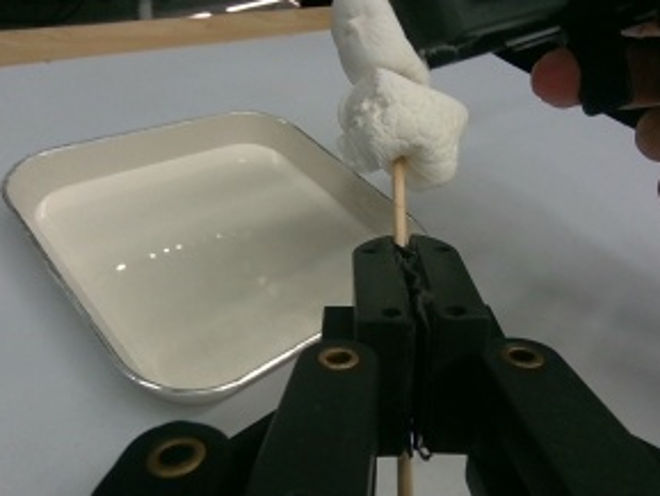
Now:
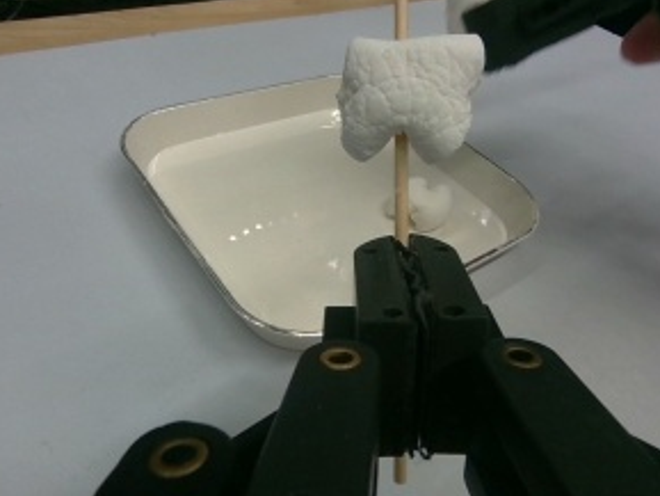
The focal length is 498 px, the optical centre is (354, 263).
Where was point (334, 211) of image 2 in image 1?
[235, 254]
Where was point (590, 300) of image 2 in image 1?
hidden
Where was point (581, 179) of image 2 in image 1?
[479, 213]
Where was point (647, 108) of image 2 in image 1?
[542, 141]
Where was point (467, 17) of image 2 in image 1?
moved
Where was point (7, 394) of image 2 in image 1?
out of view
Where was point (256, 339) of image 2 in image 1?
[151, 400]
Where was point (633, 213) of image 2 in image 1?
[526, 246]
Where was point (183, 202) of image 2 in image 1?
[73, 249]
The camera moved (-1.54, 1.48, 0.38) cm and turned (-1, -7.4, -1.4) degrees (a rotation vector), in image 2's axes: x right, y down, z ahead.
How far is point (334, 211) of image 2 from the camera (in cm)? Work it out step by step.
In image 1: (235, 254)
Lens distortion: small
Corrected for the turn = (235, 254) rotated by (1, 7.4, 1.4) degrees = (302, 244)
Parallax in y = 244 - 211 = 33 px
Pixels from centre = 244 - 263 = -19 px
Depth = (focal length · move down - pixels from centre · move ahead) / parallax = (498 · 1.48 - (-19) · 0.38) / 33 = (737.04 - (-7.22)) / 33 = 744.26 / 33 = 22.6 cm
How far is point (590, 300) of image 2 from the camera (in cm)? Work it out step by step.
In image 1: hidden, so can't triangulate
Depth by eye ≈ 21.6 cm
